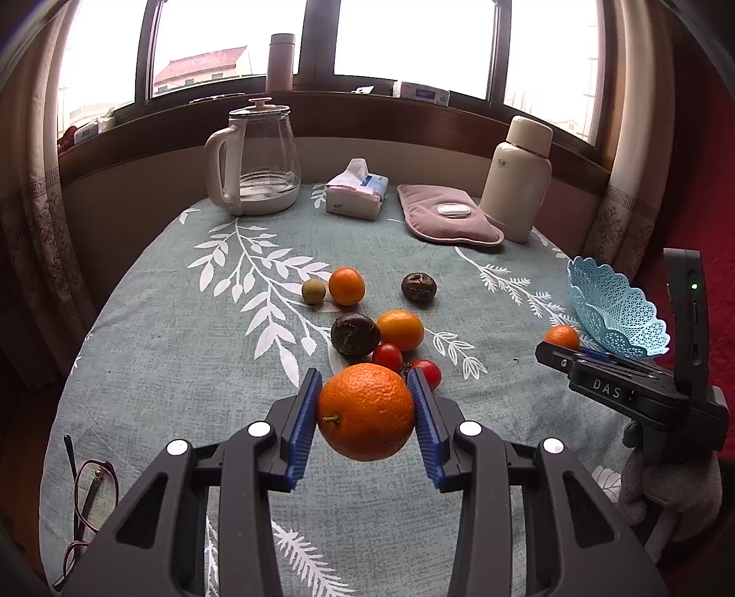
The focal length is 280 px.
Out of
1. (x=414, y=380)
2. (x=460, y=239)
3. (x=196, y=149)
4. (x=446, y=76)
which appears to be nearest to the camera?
(x=414, y=380)

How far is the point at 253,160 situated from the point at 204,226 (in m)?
0.143

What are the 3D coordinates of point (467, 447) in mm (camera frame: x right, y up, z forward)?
(29, -40, 68)

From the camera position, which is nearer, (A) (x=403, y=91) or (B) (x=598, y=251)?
(A) (x=403, y=91)

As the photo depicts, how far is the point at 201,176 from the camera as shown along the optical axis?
0.558 meters

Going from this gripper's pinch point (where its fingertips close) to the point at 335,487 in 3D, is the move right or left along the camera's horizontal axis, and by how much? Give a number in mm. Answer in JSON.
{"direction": "left", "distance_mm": 19}

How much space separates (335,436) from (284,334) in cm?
18.1

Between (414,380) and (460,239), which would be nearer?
(414,380)

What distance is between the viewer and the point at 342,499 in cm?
15.1

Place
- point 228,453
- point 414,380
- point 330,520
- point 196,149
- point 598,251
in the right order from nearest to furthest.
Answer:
point 228,453
point 414,380
point 330,520
point 196,149
point 598,251

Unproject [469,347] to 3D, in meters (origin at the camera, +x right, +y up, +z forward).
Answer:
(0.106, -0.045, 0.269)

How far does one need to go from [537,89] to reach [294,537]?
1153 mm

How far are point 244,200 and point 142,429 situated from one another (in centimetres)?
39.3

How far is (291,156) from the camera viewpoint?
44.7 centimetres

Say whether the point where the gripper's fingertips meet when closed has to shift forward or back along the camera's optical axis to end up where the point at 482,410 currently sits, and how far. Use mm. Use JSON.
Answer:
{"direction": "forward", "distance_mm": 84}

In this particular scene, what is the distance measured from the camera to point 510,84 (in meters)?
0.593

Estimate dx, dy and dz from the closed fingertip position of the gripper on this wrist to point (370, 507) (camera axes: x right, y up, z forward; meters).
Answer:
(0.004, -0.098, 0.019)

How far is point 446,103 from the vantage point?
54.3 cm

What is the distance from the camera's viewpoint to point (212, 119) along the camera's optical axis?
0.487m

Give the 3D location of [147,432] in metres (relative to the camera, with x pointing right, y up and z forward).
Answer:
(-0.168, -0.099, 0.153)

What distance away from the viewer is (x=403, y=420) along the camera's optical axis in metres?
0.090

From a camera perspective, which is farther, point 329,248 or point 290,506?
point 329,248

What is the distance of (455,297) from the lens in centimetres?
33.1

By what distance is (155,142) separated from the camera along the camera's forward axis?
0.476 m

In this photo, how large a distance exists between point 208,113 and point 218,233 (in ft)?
1.254

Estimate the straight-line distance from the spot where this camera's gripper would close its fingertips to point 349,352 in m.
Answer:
0.105

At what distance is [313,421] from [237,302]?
0.225 meters
